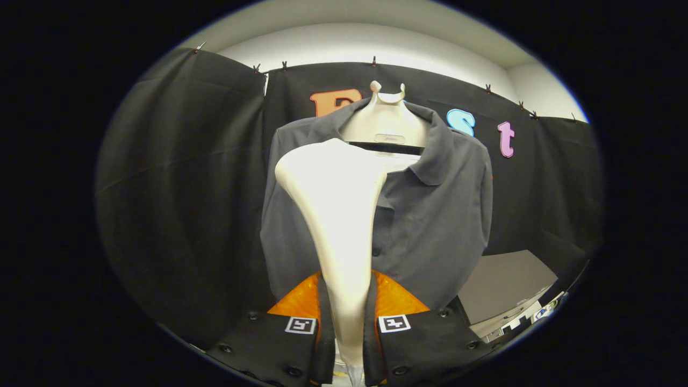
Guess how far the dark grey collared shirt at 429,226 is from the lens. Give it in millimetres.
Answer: approximately 263 mm
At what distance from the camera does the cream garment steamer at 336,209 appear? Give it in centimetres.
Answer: approximately 11.8 cm
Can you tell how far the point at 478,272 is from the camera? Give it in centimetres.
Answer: approximately 38.8 cm
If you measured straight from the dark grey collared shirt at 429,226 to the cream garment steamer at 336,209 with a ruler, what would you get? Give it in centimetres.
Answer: approximately 20.9 cm
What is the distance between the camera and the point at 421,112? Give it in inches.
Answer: approximately 9.8 in
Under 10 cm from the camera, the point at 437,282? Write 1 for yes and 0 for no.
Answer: 0
